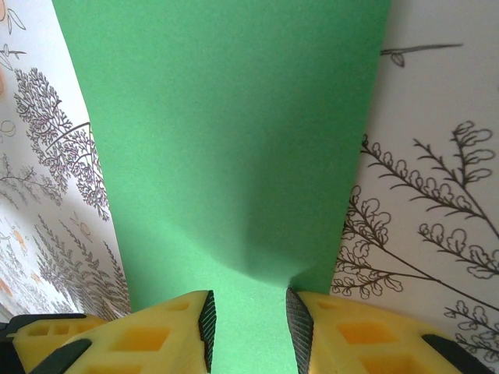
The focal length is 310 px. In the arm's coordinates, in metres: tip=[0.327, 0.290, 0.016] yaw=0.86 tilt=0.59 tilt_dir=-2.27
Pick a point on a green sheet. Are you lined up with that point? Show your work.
Green sheet: pixel (228, 105)
Going straight down, the gripper lands at: (264, 292)
Offset right in the image ≈ -0.009 m
Offset up in the image ≈ 0.058 m
Image right, in the arm's axes = (cos(yaw), sin(yaw)) = (cos(0.86), sin(0.86)) = (0.652, 0.758)
Image up, in the arm's axes = (-sin(yaw), cos(yaw)) = (-0.758, 0.652)
Move = offset right · image right + offset up · image up = -0.009 · (0.652, 0.758) + 0.058 · (-0.758, 0.652) = (-0.050, 0.031) m
Goal = tip + move = (0.327, 0.290) + (-0.050, 0.031) = (0.277, 0.321) m
Distance to move = √((-0.050)² + 0.031²) = 0.059 m
Lined up (within 0.02 m)? 0.059 ≥ 0.02, so no
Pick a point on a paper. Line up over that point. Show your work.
Paper: pixel (419, 253)
Going straight down, the gripper lands at: (264, 292)
Offset right in the image ≈ 0.039 m
Offset up in the image ≈ 0.031 m
Image right, in the arm's axes = (cos(yaw), sin(yaw)) = (cos(0.86), sin(0.86)) = (0.652, 0.758)
Image up, in the arm's axes = (-sin(yaw), cos(yaw)) = (-0.758, 0.652)
Move = offset right · image right + offset up · image up = 0.039 · (0.652, 0.758) + 0.031 · (-0.758, 0.652) = (0.002, 0.050) m
Goal = tip + move = (0.327, 0.290) + (0.002, 0.050) = (0.329, 0.340) m
Distance to move = √(0.002² + 0.050²) = 0.050 m
Lined up before moving (within 0.02 m)? 0.050 ≥ 0.02, so no
